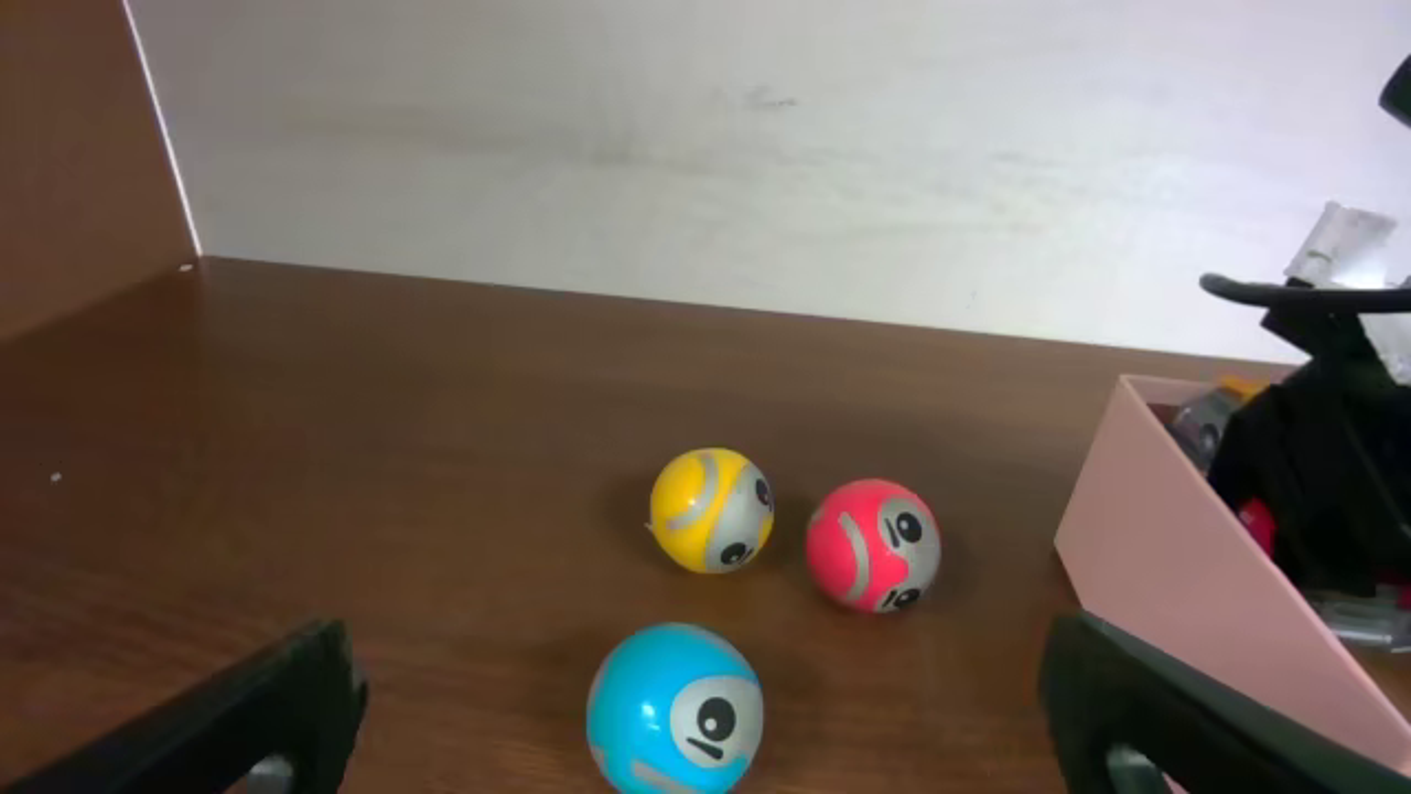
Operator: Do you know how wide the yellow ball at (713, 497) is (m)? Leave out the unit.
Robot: 0.057
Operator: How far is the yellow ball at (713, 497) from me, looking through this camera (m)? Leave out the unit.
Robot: 0.321
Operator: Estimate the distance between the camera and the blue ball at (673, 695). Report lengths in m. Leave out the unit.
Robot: 0.221
